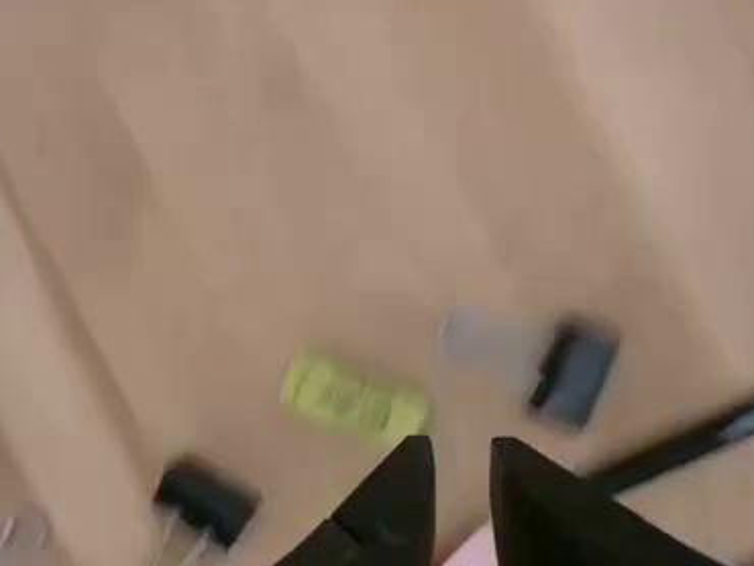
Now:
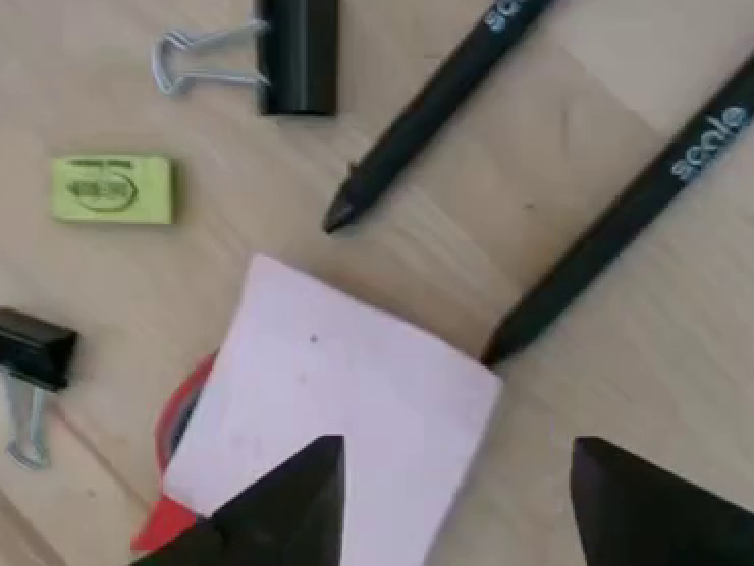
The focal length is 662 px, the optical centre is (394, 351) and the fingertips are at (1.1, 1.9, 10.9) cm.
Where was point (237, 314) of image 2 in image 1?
[460, 547]
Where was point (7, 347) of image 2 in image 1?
[188, 497]
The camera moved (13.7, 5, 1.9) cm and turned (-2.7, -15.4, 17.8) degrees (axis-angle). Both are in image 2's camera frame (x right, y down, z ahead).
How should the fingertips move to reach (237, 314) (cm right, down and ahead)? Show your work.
In image 1: (460, 547)
Lens distortion: small
With the camera's turn undone = (460, 547) rotated by (2.7, 15.4, -17.8) degrees = (702, 468)
Disparity in x = 702 - 237 = 465 px
Pixels from centre = 702 - 394 = 308 px
Depth = (focal length * move right - pixels from centre * move ahead) / disparity = (662 * 13.7 - 308 * 1.9) / 465 = (9069.4 - 585.2) / 465 = 8484.2 / 465 = 18.2 cm
Right of the camera = (x - centre x) * depth / focal length = (237 - 394) * 18.2 / 662 = -4.3 cm
Down from the camera = (y - centre y) * depth / focal length = (314 - 351) * 18.2 / 662 = -1.0 cm
Offset = (right, down, depth) - fingertips = (-4.3, -1.0, 18.2) - (1.1, 1.9, 10.9) = (-5.4, -2.9, 7.3) cm
If I closed now, would that point be between the fingertips? no
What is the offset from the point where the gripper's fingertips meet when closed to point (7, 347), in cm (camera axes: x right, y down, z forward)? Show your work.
In image 1: (188, 497)
Lens distortion: small
With the camera's turn undone = (188, 497) rotated by (2.7, 15.4, -17.8) degrees = (417, 487)
Disparity in x = 417 - 7 = 410 px
Pixels from centre = 417 - 394 = 23 px
Depth = (focal length * move right - pixels from centre * move ahead) / disparity = (662 * 13.7 - 23 * 1.9) / 410 = (9069.4 - 43.7) / 410 = 9025.7 / 410 = 22.0 cm
Right of the camera = (x - centre x) * depth / focal length = (7 - 394) * 22.0 / 662 = -12.9 cm
Down from the camera = (y - centre y) * depth / focal length = (347 - 351) * 22.0 / 662 = -0.1 cm
Offset = (right, down, depth) - fingertips = (-12.9, -0.1, 22.0) - (1.1, 1.9, 10.9) = (-14.0, -2.0, 11.1) cm
If I closed now, would that point be between the fingertips? no
